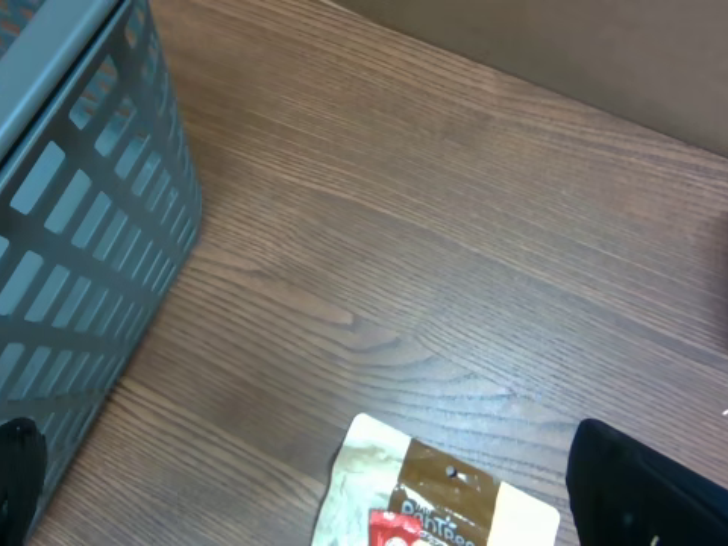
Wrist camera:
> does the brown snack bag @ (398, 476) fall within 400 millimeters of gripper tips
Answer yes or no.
Yes
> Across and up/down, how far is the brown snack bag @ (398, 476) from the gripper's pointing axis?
Right: 69 millimeters and down: 208 millimeters
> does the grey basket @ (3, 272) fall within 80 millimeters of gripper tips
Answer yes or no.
No
